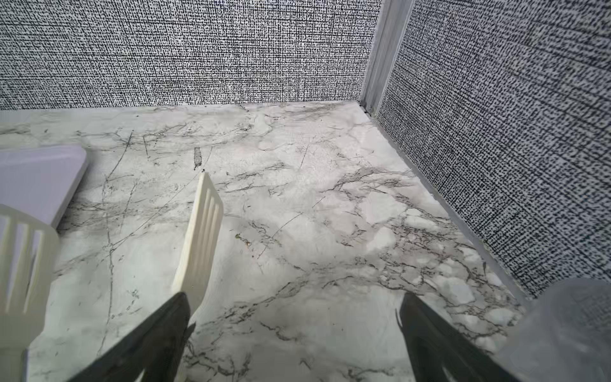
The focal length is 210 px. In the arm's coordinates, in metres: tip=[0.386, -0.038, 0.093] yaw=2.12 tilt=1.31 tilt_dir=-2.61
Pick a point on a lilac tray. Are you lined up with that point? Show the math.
Lilac tray: at (49, 165)
Going straight down, the gripper lands at: (292, 357)
Error right in the image ≈ -0.299 m
Error up in the image ≈ 0.169 m
Image right, in the arm's axes = (cos(yaw), sin(yaw)) = (cos(2.12), sin(2.12)) = (-0.522, 0.853)
Image up, in the arm's axes = (-sin(yaw), cos(yaw)) = (-0.853, -0.522)
Move = error right × image right + error up × image up = -0.299 × (-0.522, 0.853) + 0.169 × (-0.853, -0.522) = (0.012, -0.343) m
Goal = tip + move = (0.386, -0.038) + (0.012, -0.343) = (0.398, -0.381) m
Length of the move = √(0.012² + (-0.343)²) = 0.343 m
Lined up (within 0.02 m)? 0.343 ≥ 0.02, so no
